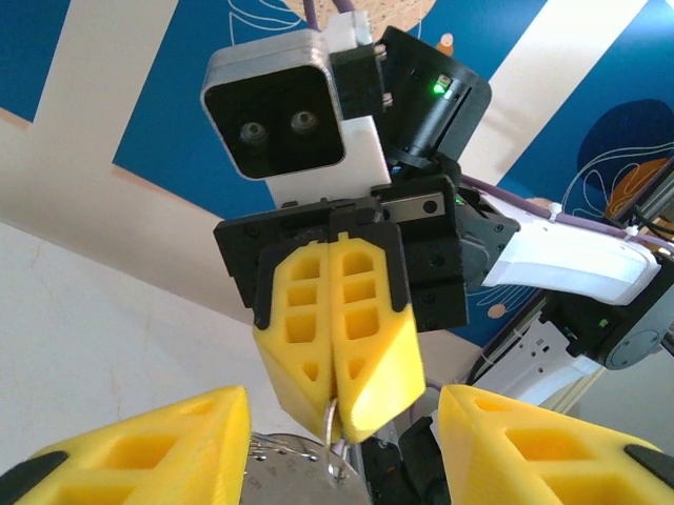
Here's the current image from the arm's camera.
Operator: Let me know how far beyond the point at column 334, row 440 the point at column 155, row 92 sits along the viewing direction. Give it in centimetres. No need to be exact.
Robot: 47 centimetres.
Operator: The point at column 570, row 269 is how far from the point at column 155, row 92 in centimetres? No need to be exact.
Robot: Estimated: 56 centimetres.
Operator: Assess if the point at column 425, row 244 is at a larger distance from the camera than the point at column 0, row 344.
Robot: No
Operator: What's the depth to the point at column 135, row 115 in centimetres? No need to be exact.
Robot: About 59 centimetres from the camera.
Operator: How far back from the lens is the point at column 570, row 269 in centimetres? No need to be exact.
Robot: It's about 33 centimetres away.
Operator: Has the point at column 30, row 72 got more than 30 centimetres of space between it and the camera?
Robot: Yes
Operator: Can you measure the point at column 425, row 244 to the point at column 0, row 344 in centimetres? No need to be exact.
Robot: roughly 50 centimetres
